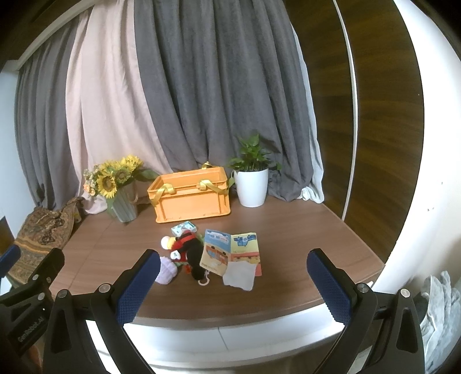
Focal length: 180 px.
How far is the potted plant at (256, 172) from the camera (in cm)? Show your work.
Physical size ≈ 24.6 cm
Opposite edges: (247, 139), (264, 200)
Size in the image = √((264 - 247)² + (200 - 139)²) = 63 px
Distance from the camera = focal length × physical size / size in the image = 180 × 24.6 / 63 = 70.3 cm
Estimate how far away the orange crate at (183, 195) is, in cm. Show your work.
Physical size ≈ 27.3 cm
Opposite edges: (150, 200), (227, 190)
Size in the image = √((227 - 150)² + (200 - 190)²) = 78 px
Distance from the camera = focal length × physical size / size in the image = 180 × 27.3 / 78 = 63.0 cm
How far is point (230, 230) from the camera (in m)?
0.573
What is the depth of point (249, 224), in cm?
59.6
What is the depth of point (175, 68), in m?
0.538
